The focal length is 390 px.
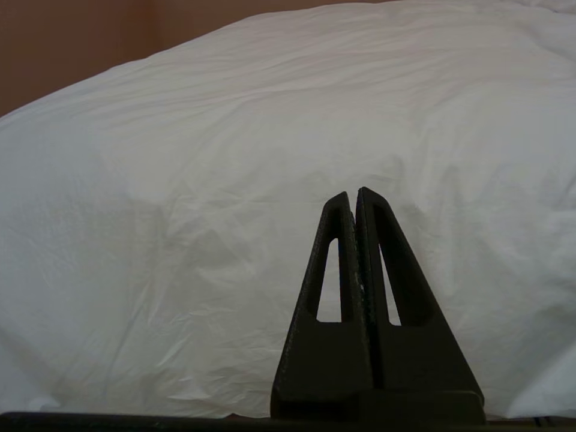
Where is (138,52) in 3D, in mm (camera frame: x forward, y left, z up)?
(1614, 592, 650)

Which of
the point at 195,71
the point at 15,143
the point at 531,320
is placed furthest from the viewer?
the point at 195,71

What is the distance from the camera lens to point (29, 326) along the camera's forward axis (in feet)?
1.208

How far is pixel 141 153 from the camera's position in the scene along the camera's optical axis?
347 millimetres

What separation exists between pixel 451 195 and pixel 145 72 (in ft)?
1.609

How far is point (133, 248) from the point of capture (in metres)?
0.332

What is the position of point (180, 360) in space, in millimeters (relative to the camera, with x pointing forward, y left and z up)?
(337, 90, -122)

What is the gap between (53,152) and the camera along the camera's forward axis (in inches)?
14.50

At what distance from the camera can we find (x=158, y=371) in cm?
34.1

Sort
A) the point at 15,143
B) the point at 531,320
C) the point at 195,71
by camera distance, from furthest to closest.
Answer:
the point at 195,71, the point at 15,143, the point at 531,320

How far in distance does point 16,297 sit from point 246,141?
0.250 metres

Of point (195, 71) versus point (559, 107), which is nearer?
point (559, 107)

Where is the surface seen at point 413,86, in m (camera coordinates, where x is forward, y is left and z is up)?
(0.401, -0.131, 0.136)

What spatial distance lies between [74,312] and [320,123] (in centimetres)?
27.0

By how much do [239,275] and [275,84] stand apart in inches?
10.25

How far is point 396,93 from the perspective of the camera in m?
0.378

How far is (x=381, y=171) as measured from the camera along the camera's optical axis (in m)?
0.301

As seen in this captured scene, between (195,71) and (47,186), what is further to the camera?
(195,71)

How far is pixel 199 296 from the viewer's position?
331 millimetres

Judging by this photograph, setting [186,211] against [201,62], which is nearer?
[186,211]

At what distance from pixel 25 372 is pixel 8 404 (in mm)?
37

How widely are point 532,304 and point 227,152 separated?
269 millimetres

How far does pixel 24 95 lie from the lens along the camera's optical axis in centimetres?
115.4
